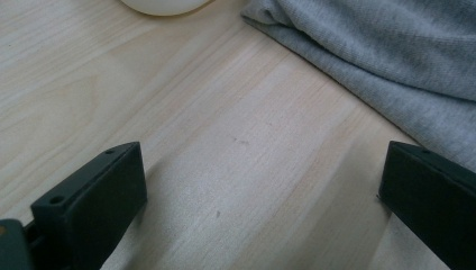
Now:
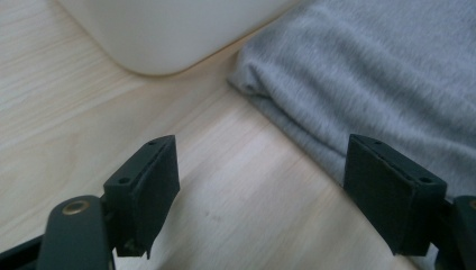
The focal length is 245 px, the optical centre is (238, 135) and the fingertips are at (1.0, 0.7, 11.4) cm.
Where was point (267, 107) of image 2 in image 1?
[286, 36]
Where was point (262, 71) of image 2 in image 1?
out of view
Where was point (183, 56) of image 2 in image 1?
out of view
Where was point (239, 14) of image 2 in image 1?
out of view
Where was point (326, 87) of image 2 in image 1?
[349, 2]
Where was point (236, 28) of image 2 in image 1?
out of view
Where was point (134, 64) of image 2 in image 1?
[144, 7]
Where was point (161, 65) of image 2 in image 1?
[172, 4]
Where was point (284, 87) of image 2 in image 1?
[304, 8]
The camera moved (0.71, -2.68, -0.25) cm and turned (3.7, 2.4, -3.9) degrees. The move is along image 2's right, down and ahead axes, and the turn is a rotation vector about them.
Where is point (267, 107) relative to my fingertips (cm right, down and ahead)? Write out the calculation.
Match in image 1: (286, 36)
Lens distortion: small
Without the rotation = (286, 36) rotated by (-3.7, -2.4, 3.9) degrees = (280, 58)
Parallax in y = 58 - 107 = -49 px
Pixels from centre = 58 - 135 = -77 px
Depth = (focal length · move down - pixels from centre · move ahead) / parallax = (245 · (-2.68) - (-77) · (-0.25)) / (-49) = (-656.6 - 19.25) / (-49) = -675.85 / (-49) = 13.8 cm
Right of the camera = (x - centre x) · depth / focal length = (267 - 238) · 13.8 / 245 = 1.6 cm
Down from the camera = (y - centre y) · depth / focal length = (107 - 135) · 13.8 / 245 = -1.6 cm
From the fingertips = (right, down, depth) - fingertips = (1.6, -1.6, 13.8) - (1.0, 0.7, 11.4) = (0.6, -2.3, 2.4) cm
Between the fingers? no
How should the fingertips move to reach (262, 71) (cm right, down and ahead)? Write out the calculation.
Match in image 1: out of view, so can't triangulate
Estimated depth ≈ 12.5 cm
Right of the camera = (x - centre x) · depth / focal length = (262 - 238) · 12.5 / 245 = 1.2 cm
Down from the camera = (y - centre y) · depth / focal length = (71 - 135) · 12.5 / 245 = -3.3 cm
From the fingertips = (right, down, depth) - fingertips = (1.2, -3.3, 12.5) - (1.0, 0.7, 11.4) = (0.2, -4.0, 1.1) cm
Between the fingers? no
